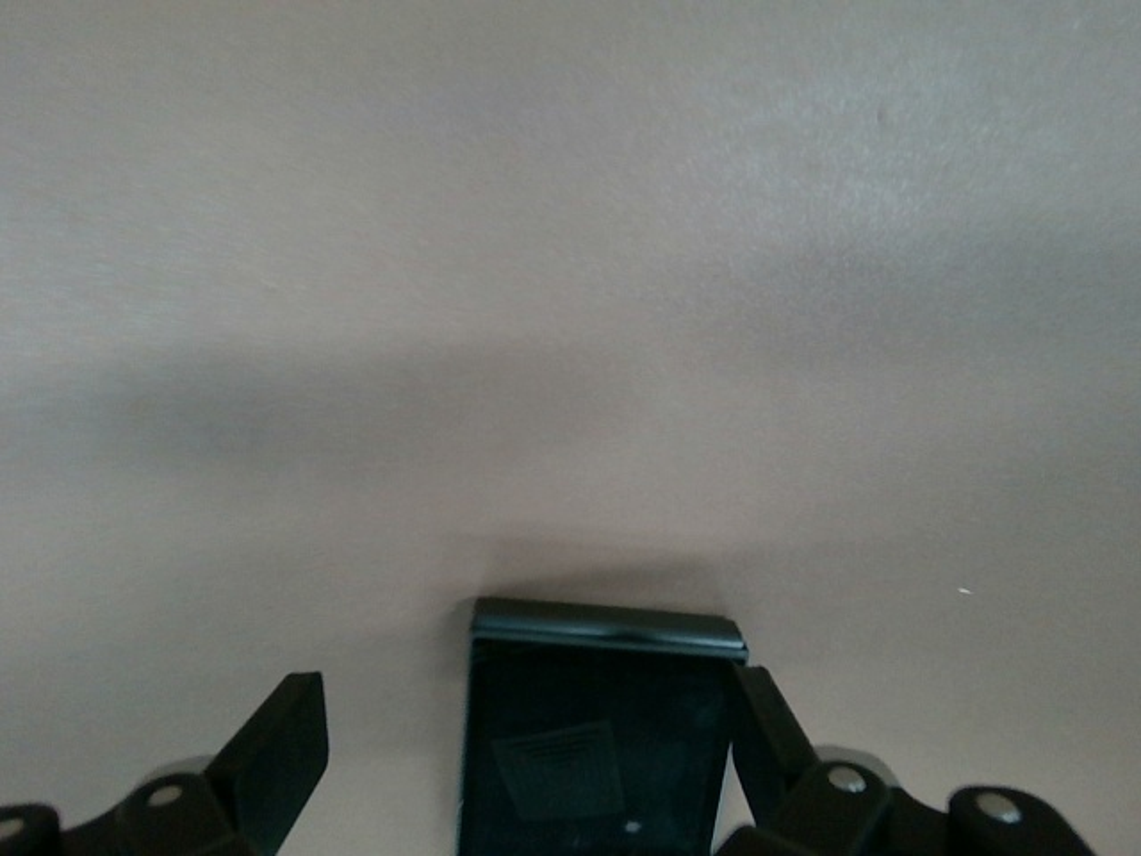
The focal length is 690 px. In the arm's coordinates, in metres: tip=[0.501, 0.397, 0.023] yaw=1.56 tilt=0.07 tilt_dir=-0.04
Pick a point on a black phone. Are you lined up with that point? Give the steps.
Black phone: pixel (599, 730)
Going straight down, the gripper lands at: (529, 682)
Gap right in the picture ≈ 0.016 m
Gap up in the picture ≈ -0.012 m
Picture right, in the arm's axes = (cos(yaw), sin(yaw)) = (cos(1.56), sin(1.56)) = (0.011, 1.000)
Picture up, in the arm's axes = (-sin(yaw), cos(yaw)) = (-1.000, 0.011)
Move = gap right * picture right + gap up * picture up = 0.016 * (0.011, 1.000) + (-0.012) * (-1.000, 0.011) = (0.012, 0.016) m
Goal = tip + move = (0.501, 0.397) + (0.012, 0.016) = (0.513, 0.413) m
Length of the move = sqrt(0.012^2 + 0.016^2) = 0.02000 m
Lined up (within 0.02 m)? 0.02000 >= 0.02, so no
